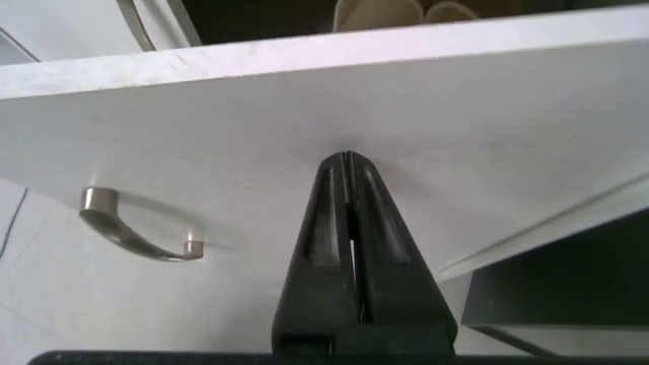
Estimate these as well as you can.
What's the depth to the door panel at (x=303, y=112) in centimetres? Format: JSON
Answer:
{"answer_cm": 11.3}
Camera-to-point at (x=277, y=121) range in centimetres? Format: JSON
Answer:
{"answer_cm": 11.6}
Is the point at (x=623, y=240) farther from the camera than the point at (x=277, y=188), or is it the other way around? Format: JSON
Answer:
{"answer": "point at (x=623, y=240)"}
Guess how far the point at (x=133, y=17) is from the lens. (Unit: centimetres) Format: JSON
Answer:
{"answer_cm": 20.8}
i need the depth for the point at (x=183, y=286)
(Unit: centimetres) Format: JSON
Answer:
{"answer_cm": 93.0}
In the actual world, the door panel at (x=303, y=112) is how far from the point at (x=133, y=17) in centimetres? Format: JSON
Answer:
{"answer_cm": 16.8}
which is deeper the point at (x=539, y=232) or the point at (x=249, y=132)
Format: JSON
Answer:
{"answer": "point at (x=539, y=232)"}
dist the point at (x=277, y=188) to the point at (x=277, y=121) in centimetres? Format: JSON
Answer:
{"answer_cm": 5.9}
